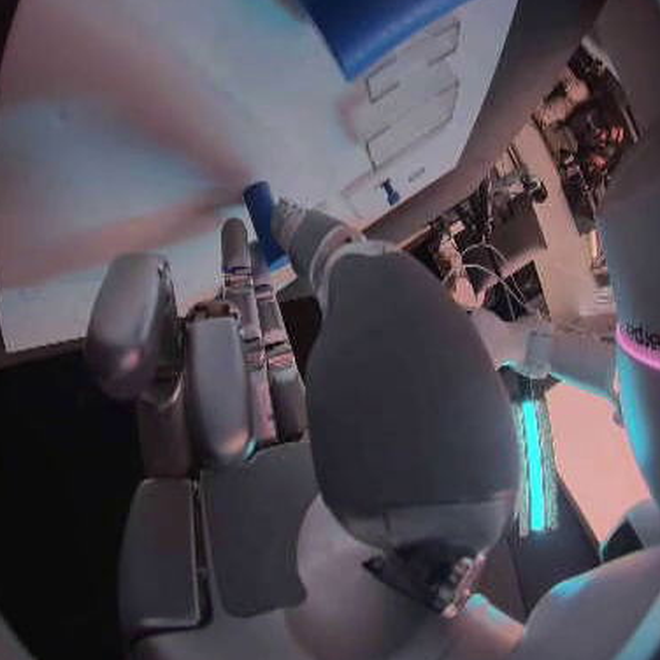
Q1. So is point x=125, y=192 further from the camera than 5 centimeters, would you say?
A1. yes

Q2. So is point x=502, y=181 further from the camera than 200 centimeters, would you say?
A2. no

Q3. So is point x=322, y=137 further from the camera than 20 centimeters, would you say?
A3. no

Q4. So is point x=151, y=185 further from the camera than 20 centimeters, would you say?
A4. no

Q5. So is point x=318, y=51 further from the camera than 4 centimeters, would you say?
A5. yes

